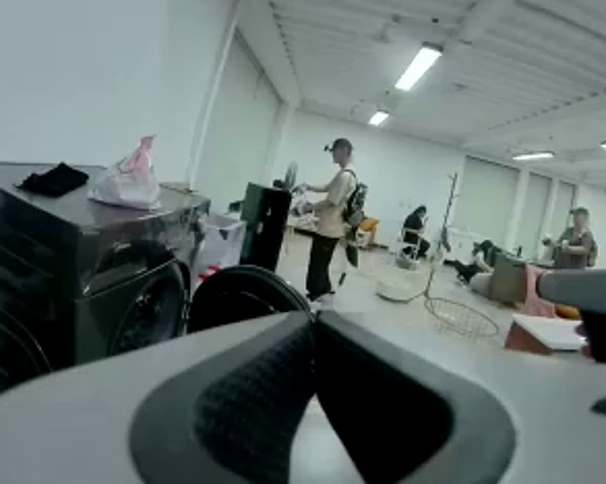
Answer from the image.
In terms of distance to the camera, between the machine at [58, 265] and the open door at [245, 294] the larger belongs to the open door.
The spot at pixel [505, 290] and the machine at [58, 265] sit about 5.06 metres from each other.
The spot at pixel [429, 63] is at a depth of 2.40 metres.
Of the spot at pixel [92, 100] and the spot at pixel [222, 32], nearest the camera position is the spot at pixel [92, 100].
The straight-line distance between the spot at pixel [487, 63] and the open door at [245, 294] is 3.34 metres.
